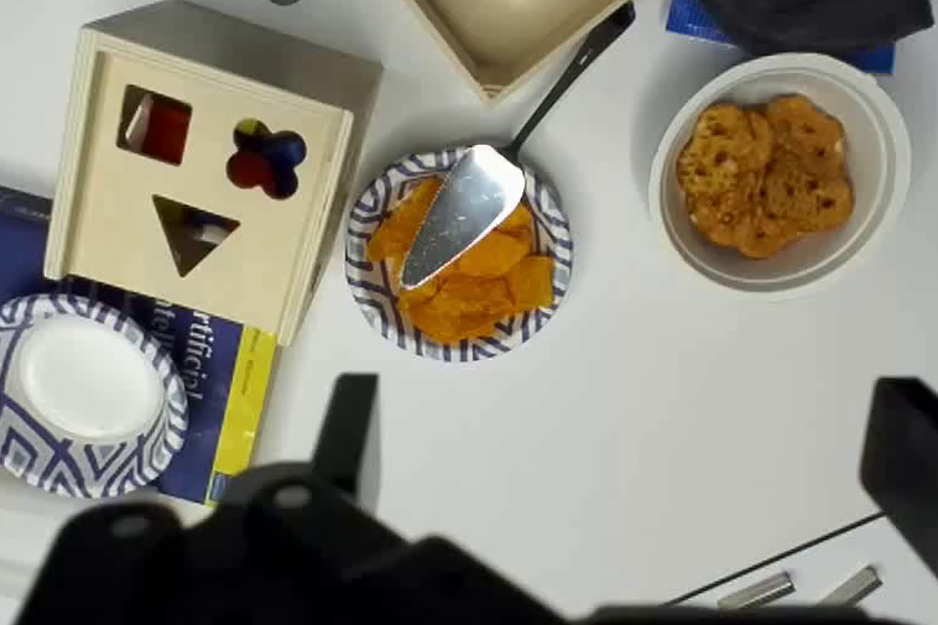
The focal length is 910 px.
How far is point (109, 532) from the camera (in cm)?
10.5
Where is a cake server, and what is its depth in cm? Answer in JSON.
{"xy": [459, 215], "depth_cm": 58.0}
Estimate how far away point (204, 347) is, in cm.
61.2
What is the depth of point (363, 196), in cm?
58.6
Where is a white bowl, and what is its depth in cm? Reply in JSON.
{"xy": [874, 219], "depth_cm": 55.6}
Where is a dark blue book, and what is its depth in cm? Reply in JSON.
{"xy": [212, 350], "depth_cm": 61.3}
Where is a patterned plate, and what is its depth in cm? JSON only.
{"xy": [76, 474], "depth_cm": 63.8}
